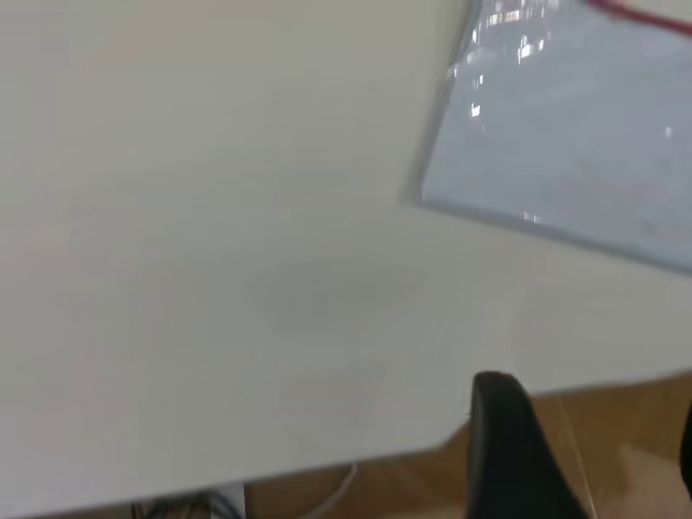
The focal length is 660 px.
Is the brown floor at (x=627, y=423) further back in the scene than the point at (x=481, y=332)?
Yep
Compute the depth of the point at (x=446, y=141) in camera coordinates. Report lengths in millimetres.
555 millimetres
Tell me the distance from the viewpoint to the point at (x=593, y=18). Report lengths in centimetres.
60.3 centimetres
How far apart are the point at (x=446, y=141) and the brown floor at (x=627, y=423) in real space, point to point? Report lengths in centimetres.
112.7 centimetres
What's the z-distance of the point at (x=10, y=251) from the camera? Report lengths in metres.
0.511 metres
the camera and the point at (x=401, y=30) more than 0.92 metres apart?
Nope
